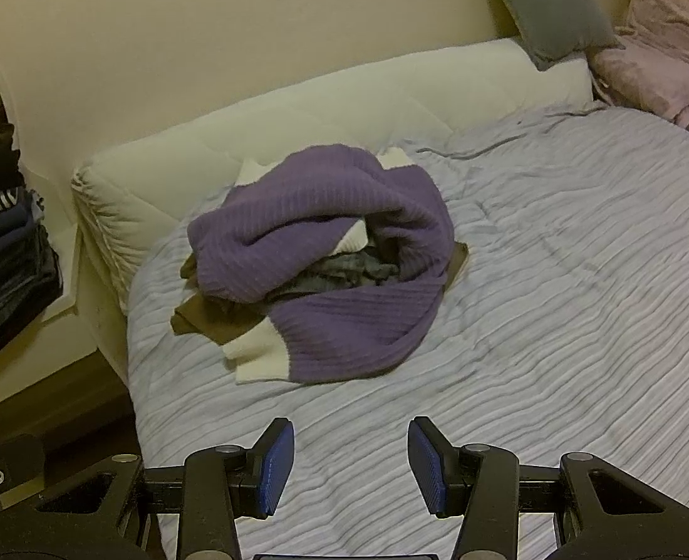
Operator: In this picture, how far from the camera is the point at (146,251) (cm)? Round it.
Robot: 93 cm
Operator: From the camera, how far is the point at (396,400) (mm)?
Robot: 539 mm
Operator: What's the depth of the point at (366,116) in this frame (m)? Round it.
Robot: 1.04 m
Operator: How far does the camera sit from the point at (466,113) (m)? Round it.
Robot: 1.09 m
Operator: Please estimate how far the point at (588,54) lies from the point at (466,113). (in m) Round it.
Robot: 0.56 m
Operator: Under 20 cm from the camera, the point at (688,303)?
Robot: no
